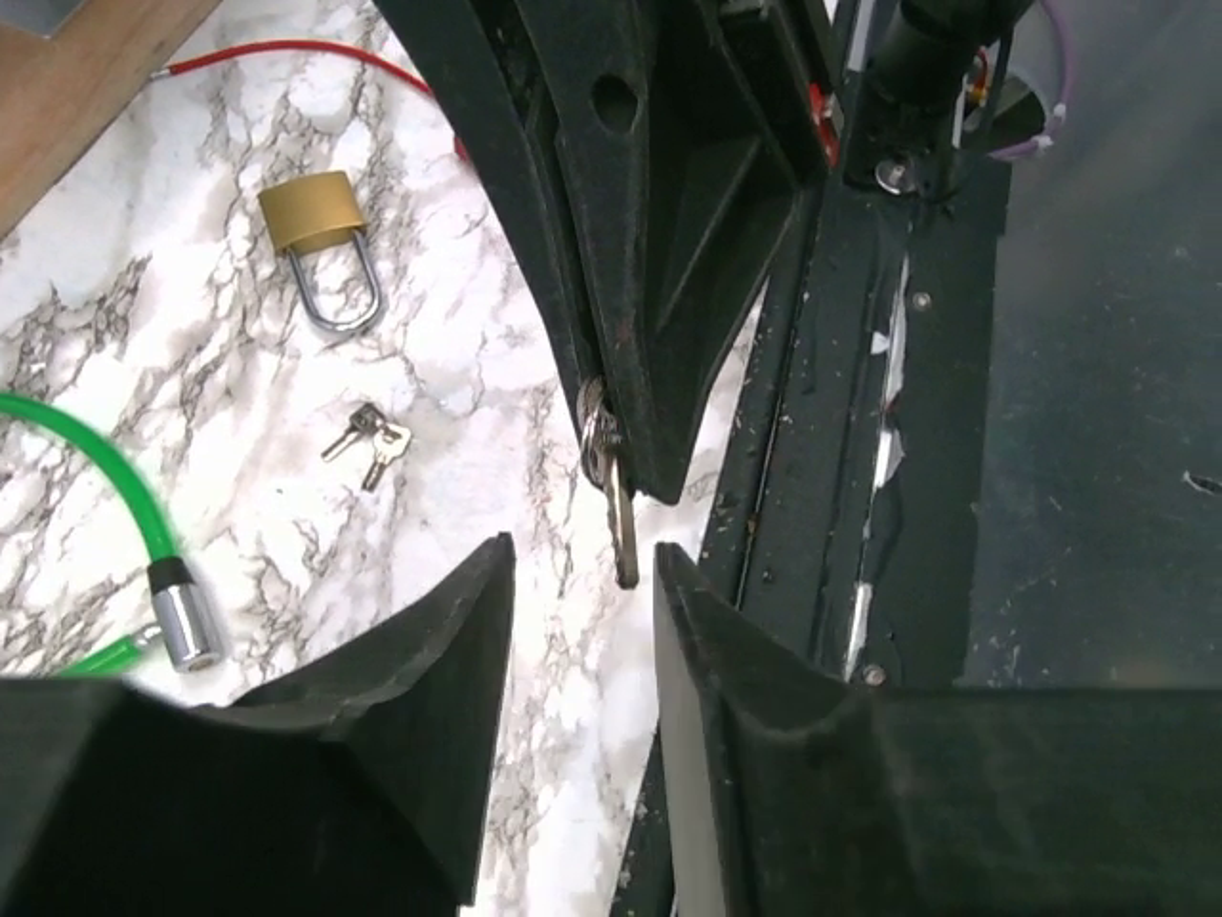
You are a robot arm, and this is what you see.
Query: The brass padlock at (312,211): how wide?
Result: 4.7 cm
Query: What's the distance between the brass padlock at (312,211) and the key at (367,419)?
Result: 14.2 cm
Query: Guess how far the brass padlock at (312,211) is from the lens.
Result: 46.0 cm
